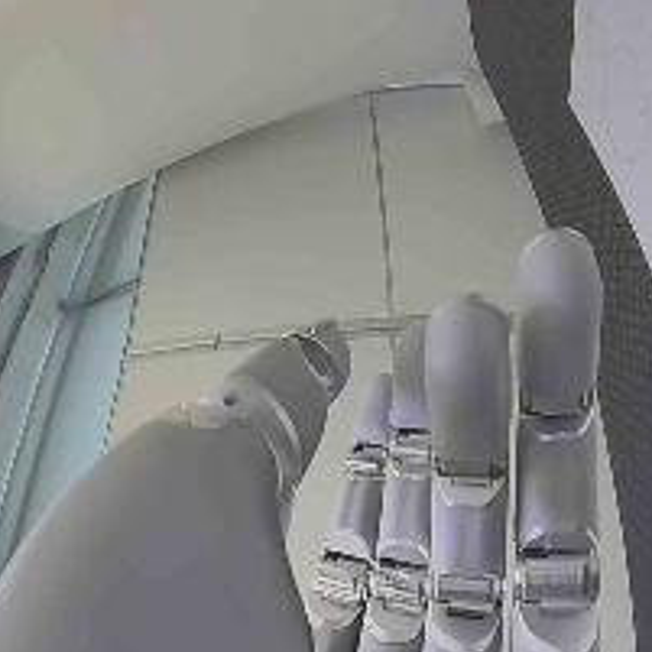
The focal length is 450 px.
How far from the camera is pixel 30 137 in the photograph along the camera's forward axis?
1216 mm

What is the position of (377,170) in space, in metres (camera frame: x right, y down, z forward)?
(0.176, -0.418, 1.488)

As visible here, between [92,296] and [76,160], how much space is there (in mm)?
898

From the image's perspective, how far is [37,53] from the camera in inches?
41.23

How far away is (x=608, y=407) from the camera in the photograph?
0.327 meters

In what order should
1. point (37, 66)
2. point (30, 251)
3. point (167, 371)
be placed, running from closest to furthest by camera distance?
point (37, 66) → point (167, 371) → point (30, 251)

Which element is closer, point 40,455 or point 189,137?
point 189,137

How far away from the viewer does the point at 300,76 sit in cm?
111.9

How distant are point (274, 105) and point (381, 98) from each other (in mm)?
574

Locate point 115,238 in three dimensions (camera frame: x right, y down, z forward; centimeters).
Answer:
(-104.7, -40.3, 211.9)

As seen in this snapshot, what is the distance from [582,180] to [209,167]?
5.486 feet

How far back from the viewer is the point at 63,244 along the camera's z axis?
2113mm

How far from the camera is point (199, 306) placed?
1.517 m

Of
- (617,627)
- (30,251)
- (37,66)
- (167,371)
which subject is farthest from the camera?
(30,251)

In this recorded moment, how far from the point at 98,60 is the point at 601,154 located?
122.3cm

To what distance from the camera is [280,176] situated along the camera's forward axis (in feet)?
5.325

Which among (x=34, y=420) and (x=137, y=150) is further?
(x=34, y=420)

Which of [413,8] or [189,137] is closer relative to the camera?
[413,8]

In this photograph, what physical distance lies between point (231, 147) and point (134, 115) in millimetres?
611

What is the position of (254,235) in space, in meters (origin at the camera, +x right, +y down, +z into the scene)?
(-0.242, -0.259, 1.556)

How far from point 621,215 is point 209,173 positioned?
1.702m

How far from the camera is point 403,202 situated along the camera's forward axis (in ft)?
4.595

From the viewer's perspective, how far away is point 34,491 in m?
1.642
